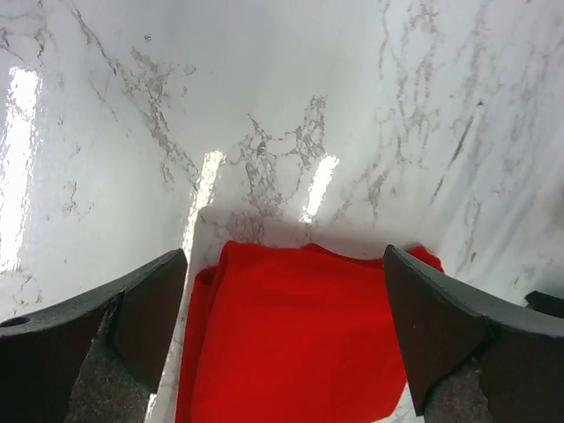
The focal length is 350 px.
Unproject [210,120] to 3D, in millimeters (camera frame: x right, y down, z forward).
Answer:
(-46, -56, 207)

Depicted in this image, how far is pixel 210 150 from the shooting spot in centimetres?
21.5

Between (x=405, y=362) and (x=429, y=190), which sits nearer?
(x=405, y=362)

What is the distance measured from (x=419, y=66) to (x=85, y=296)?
25.9 cm

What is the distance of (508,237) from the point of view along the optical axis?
0.410 m

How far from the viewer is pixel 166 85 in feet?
0.622

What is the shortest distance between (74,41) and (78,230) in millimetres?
102

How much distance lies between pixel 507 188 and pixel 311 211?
0.783ft

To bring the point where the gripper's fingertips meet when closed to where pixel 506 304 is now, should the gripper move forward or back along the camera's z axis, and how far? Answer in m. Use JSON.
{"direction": "back", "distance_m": 0.064}

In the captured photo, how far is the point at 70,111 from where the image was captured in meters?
0.175

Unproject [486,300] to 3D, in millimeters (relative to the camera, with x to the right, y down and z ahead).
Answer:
(51, 22, 87)

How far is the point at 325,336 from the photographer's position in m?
0.302

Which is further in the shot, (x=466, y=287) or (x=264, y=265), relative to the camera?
(x=264, y=265)

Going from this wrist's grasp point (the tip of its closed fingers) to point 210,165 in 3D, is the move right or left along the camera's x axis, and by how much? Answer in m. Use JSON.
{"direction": "left", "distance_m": 0.047}

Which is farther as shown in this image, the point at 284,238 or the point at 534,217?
the point at 534,217

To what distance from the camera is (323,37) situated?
0.706 feet

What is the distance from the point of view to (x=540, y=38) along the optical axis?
0.970 feet

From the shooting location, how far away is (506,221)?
393 millimetres

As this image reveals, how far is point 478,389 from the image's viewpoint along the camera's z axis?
0.246 feet

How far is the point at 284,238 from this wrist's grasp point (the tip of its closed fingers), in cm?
11.8

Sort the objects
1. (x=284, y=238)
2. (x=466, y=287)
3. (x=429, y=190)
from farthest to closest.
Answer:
(x=429, y=190)
(x=284, y=238)
(x=466, y=287)

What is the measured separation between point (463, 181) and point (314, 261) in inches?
7.12

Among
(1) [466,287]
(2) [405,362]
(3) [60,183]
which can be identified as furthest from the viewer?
(3) [60,183]

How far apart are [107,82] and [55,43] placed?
2.6cm

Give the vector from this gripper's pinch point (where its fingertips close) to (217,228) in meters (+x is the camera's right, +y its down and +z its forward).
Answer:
(-0.047, -0.008, 0.090)

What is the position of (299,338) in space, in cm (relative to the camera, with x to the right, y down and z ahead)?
(1.0, 10.6, 29.1)

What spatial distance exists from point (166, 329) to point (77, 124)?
0.406ft
